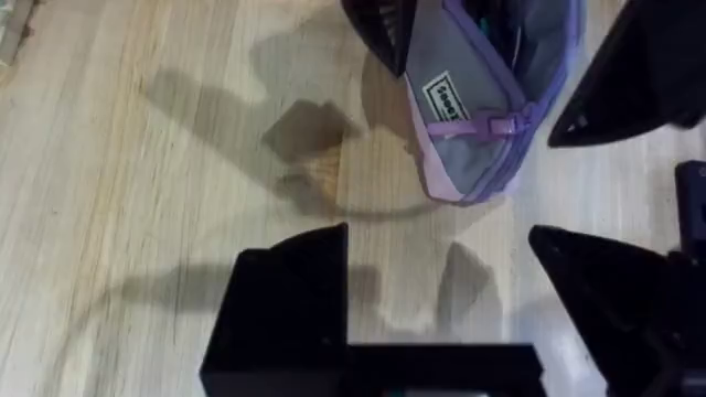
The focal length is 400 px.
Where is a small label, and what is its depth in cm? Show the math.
Location: (439, 89)
Edges: (434, 78), (453, 120)
Apparent size = √((453 - 434)² + (120 - 78)²) = 46 px
Physical size ≈ 3.1 cm
Distance = focal length · physical size / apparent size = 400 · 3.1 / 46 = 27.0 cm
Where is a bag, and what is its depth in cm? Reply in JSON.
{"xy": [483, 92], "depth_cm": 23.9}
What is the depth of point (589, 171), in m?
0.330
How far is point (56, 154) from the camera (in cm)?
26.4
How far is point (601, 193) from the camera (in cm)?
32.8
